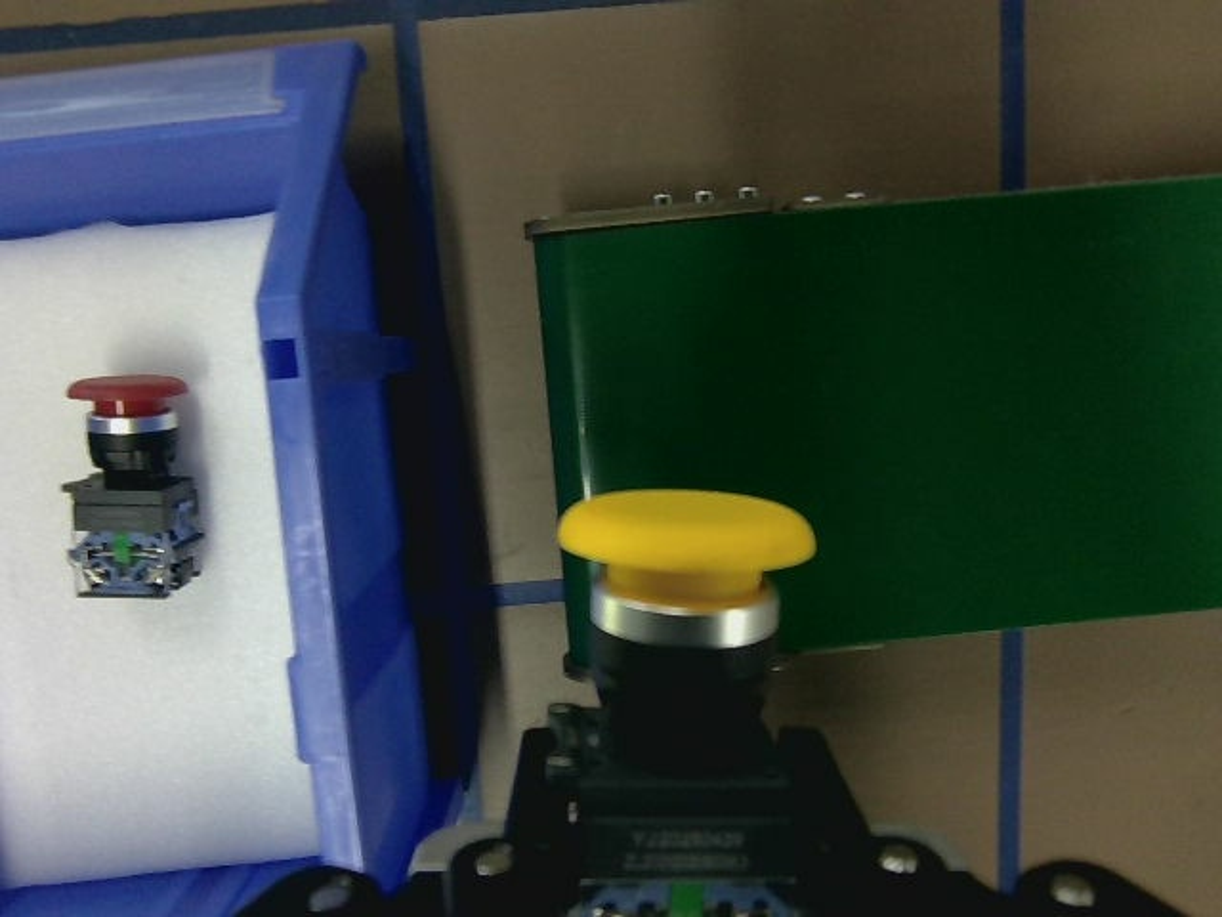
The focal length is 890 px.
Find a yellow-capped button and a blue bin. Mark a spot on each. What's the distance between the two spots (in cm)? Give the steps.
Yellow-capped button: at (680, 549), depth ≈ 14.4 cm
Blue bin: at (231, 134), depth ≈ 28.9 cm
Difference in the image plane ≈ 18.2 cm
Depth difference = 28.9 − 14.4 = 14.5 cm
Total distance = √(difference in the image plane² + depth difference²) = √(18.2² + 14.5²) = 23.3 cm
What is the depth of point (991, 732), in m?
0.39
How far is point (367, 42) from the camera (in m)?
0.35
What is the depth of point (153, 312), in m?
0.33
